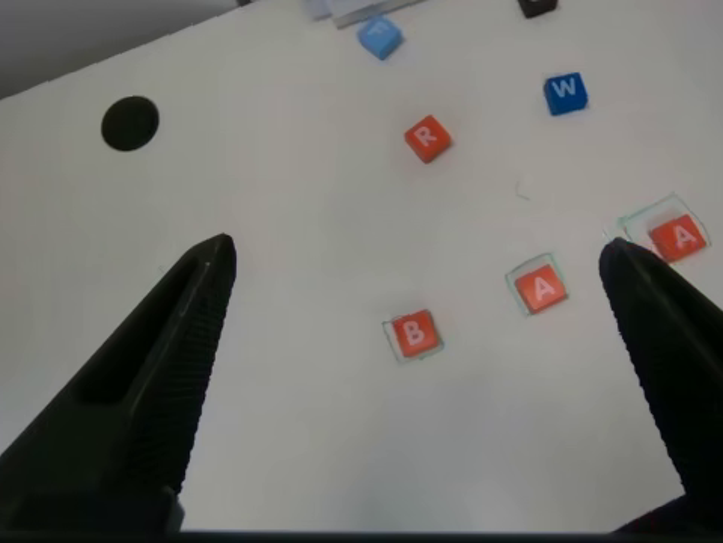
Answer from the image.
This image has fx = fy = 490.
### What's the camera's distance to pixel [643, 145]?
It's about 0.414 m away.

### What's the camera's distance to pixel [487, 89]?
It's about 0.442 m away.

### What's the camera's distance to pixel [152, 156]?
It's about 0.465 m away.

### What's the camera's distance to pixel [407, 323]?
It's about 0.388 m away.

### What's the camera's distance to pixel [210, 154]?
It's about 0.458 m away.

